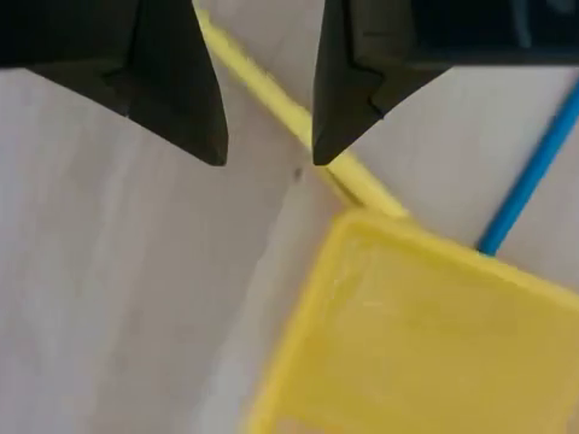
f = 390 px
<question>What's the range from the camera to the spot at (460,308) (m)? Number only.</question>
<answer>0.173</answer>
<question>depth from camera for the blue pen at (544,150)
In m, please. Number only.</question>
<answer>0.165</answer>
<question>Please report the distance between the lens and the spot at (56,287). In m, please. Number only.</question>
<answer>0.185</answer>
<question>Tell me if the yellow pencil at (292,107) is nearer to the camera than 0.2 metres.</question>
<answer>yes</answer>
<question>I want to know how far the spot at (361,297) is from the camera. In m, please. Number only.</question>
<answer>0.175</answer>
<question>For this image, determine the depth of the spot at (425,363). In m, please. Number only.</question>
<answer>0.178</answer>
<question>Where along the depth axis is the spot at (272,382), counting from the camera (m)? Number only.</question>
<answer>0.184</answer>
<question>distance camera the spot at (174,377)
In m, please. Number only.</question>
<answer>0.187</answer>
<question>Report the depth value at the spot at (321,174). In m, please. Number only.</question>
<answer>0.171</answer>
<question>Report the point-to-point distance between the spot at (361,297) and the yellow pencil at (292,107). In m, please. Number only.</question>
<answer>0.089</answer>
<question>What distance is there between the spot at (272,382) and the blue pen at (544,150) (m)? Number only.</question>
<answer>0.162</answer>
